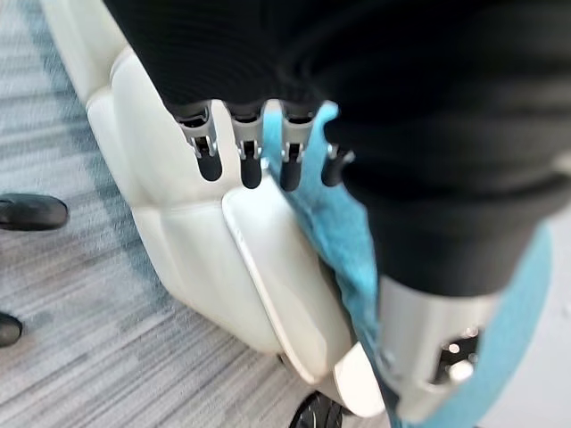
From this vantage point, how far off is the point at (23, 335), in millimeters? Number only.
511
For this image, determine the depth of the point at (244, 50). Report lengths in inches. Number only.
2.4
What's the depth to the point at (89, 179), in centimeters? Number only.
56.3
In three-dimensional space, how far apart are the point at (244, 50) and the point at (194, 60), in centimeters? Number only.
1.4
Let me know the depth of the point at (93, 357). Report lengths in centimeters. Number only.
59.0
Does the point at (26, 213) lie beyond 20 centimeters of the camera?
Yes
